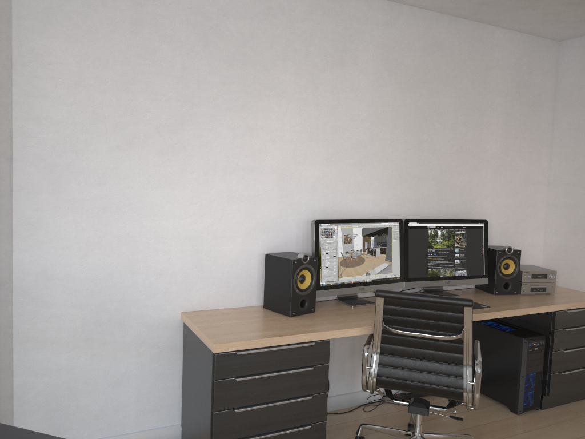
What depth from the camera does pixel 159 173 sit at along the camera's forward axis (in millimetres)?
2730

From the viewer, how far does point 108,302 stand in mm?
2671

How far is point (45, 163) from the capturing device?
97.6 inches

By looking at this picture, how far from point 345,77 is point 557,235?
2248 mm

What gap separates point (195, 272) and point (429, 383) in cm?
138

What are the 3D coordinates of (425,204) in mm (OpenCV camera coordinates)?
(939, -103, 3581)

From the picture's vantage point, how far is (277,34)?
2.97 m

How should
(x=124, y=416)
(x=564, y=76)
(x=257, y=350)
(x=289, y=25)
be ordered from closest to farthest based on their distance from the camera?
(x=257, y=350)
(x=124, y=416)
(x=289, y=25)
(x=564, y=76)

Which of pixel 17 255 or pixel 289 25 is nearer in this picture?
pixel 17 255

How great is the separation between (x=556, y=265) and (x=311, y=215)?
2.24m

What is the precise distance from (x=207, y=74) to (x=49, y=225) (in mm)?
1145

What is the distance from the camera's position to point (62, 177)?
99.2 inches

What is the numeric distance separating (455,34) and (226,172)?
6.45 ft

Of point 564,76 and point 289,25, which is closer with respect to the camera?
point 289,25

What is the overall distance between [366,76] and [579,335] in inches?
91.4

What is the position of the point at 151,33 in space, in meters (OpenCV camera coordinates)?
(-0.74, -0.97, 2.65)

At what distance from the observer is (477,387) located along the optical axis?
247 cm

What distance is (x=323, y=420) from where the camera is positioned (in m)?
2.63

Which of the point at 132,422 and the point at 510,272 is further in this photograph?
the point at 510,272

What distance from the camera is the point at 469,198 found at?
377cm

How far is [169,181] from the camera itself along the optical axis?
276 centimetres

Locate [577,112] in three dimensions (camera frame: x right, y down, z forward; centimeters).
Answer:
(221, -83, 392)

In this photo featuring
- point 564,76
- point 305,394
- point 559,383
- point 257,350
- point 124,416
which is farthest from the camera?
point 564,76
